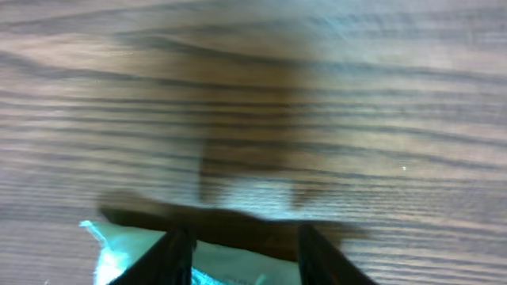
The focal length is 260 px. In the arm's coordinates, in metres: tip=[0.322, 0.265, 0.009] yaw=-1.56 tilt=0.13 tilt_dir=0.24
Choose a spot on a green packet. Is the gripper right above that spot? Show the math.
Green packet: at (224, 265)
Where the gripper would land: (252, 210)
Gap right in the image ~ -0.012 m
Gap up in the image ~ -0.024 m
Image right, in the arm's axes = (cos(yaw), sin(yaw)) = (cos(-1.56), sin(-1.56)) = (0.011, -1.000)
Image up, in the arm's axes = (-sin(yaw), cos(yaw)) = (1.000, 0.011)
Move = gap right * image right + gap up * image up = -0.012 * (0.011, -1.000) + (-0.024) * (1.000, 0.011) = (-0.024, 0.012) m
Goal = tip + move = (0.322, 0.265) + (-0.024, 0.012) = (0.298, 0.277) m
Length of the move = sqrt((-0.024)**2 + 0.012**2) = 0.027 m
Lined up (within 0.02 m)? 0.027 >= 0.02, so no
